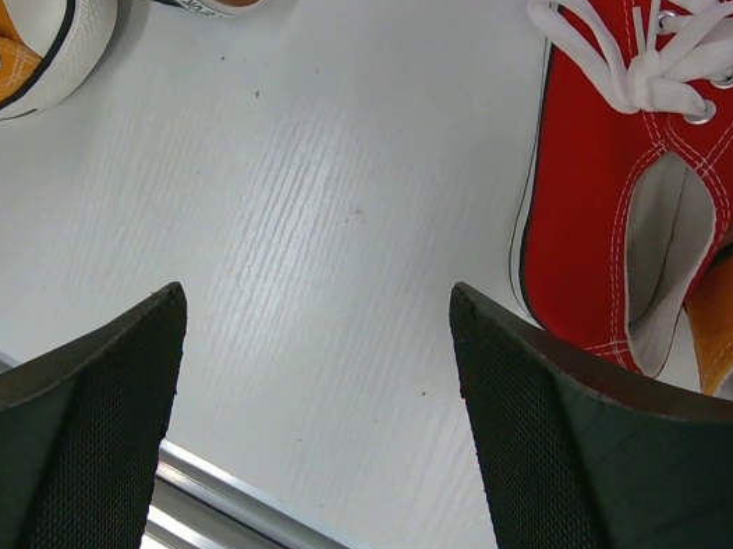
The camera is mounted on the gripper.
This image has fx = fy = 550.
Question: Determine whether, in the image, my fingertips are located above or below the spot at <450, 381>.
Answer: Above.

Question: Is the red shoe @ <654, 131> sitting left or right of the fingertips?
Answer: Right.

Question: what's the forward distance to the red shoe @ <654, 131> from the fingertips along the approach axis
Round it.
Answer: 8 centimetres.

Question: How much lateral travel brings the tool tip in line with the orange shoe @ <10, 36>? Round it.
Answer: Left: 16 centimetres.

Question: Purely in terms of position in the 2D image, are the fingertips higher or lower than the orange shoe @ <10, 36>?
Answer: Lower.

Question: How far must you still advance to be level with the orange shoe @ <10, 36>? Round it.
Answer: 17 centimetres.

